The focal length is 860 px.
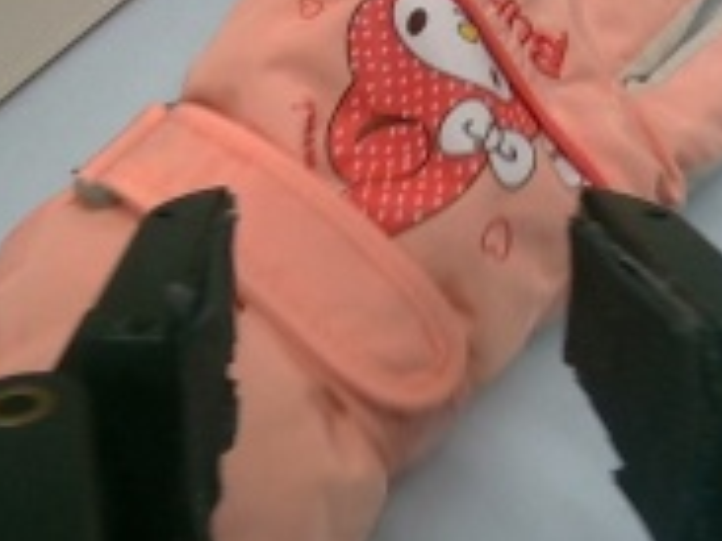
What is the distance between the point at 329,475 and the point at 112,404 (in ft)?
0.211

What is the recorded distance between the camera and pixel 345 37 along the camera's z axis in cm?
14.7

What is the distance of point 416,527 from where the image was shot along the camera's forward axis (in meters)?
0.157

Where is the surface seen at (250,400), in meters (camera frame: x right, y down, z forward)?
(-0.017, 0.019, 0.129)

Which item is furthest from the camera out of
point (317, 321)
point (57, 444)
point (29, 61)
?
point (29, 61)

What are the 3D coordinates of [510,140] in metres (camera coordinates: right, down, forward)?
(0.025, -0.022, 0.145)

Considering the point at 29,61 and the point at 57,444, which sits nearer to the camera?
the point at 57,444

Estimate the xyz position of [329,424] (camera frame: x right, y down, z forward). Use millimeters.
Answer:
(-5, 23, 133)

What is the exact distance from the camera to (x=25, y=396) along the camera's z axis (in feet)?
0.227

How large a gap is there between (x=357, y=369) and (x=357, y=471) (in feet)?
0.053

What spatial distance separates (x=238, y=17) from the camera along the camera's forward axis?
155 millimetres

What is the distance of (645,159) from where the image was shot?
156mm

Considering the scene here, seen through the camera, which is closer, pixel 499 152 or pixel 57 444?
pixel 57 444

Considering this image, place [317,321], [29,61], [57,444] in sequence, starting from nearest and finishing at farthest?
[57,444], [317,321], [29,61]

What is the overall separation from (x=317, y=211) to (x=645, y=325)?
0.065 metres

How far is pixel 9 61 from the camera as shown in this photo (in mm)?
211

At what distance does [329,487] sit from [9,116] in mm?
138

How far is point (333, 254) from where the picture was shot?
0.135m

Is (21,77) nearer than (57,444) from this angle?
No

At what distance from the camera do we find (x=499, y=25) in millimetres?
155

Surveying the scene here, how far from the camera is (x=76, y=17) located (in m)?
0.218
